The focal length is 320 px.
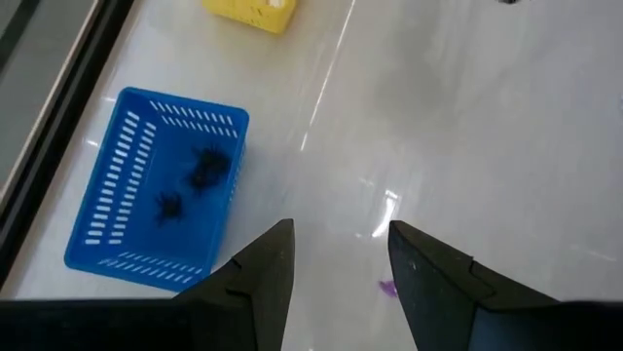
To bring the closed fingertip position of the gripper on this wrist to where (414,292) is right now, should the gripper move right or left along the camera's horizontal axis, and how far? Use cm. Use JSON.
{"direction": "right", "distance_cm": 1.7}

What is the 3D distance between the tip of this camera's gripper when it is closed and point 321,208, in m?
0.197

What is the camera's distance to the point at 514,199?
1.012 ft

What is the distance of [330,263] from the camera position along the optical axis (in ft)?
0.977

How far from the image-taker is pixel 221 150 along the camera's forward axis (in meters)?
0.309

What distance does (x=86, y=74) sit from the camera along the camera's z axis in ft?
1.045

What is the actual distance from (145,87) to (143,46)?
47mm

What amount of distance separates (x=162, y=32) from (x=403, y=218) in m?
0.321

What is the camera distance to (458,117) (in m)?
0.323

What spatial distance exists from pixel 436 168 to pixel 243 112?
19.3cm

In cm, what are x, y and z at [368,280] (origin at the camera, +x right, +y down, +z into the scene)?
(5.1, 9.5, 29.5)

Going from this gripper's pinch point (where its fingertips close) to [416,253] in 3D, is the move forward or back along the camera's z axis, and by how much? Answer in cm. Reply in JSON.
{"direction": "back", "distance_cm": 2.7}

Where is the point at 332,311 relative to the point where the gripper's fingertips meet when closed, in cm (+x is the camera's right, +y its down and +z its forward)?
(0.7, 10.4, 18.1)

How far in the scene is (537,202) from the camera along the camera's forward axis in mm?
308

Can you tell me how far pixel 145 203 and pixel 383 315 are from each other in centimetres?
24.8

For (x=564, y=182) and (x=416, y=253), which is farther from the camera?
(x=564, y=182)

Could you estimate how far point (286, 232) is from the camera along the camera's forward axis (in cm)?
9.3

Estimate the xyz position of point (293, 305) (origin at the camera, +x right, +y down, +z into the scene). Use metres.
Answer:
(-0.019, 0.118, 0.292)

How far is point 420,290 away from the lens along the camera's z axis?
0.082 m

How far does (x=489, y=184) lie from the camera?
12.24 inches

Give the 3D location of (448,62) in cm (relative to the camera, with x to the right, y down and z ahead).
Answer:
(14.2, -12.3, 33.3)

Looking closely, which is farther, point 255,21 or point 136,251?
point 255,21

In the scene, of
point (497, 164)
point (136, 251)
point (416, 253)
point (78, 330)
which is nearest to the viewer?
point (78, 330)

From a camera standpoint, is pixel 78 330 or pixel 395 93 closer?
pixel 78 330

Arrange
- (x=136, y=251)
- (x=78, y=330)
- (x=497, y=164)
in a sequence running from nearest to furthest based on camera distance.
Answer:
(x=78, y=330) → (x=136, y=251) → (x=497, y=164)

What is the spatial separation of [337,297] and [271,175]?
0.132 m

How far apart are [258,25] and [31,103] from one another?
0.795 feet
